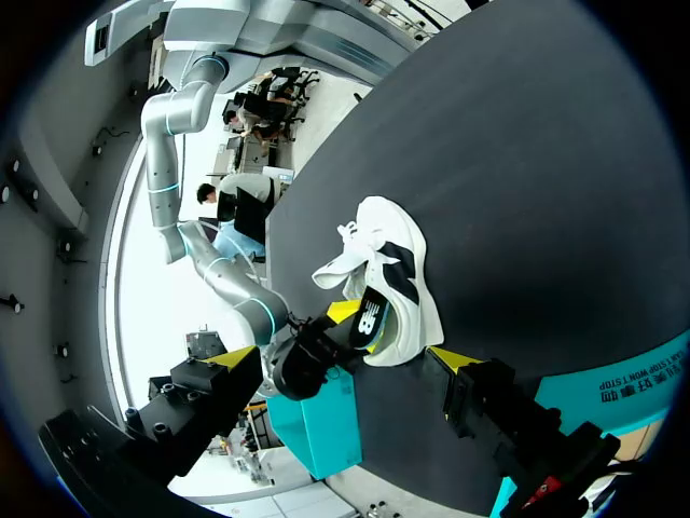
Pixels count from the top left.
How much distance separates the camera from the white sneaker at [395, 270]?
(1) 15 centimetres (2) 32 centimetres (3) 7 centimetres
Answer: (2)
Estimate the camera's range to the surface at [307, 336].
(1) 101 centimetres (2) 31 centimetres (3) 56 centimetres
Answer: (2)
How much more distant from the viewpoint is the surface at [273, 122] than the surface at [479, 100]?
(1) 266 centimetres (2) 160 centimetres (3) 442 centimetres (4) 96 centimetres
Answer: (1)
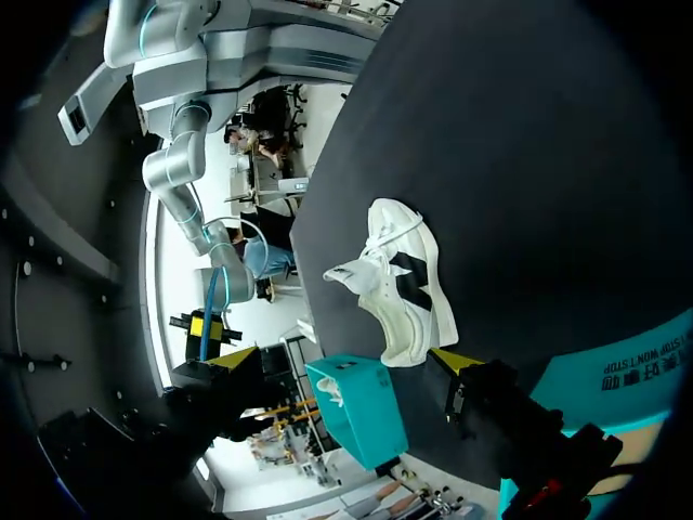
How much distance separates the camera from the surface at [283, 330]?
(1) 616 centimetres (2) 1211 centimetres (3) 314 centimetres (4) 160 centimetres
Answer: (3)
Estimate the camera's range to the surface at [280, 177].
(1) 162 centimetres (2) 351 centimetres (3) 75 centimetres (4) 35 centimetres
Answer: (2)
How much more distant from the viewpoint is the surface at [267, 135] than the shoe at [403, 278]?
(1) 154 centimetres (2) 283 centimetres (3) 46 centimetres (4) 84 centimetres
Answer: (2)
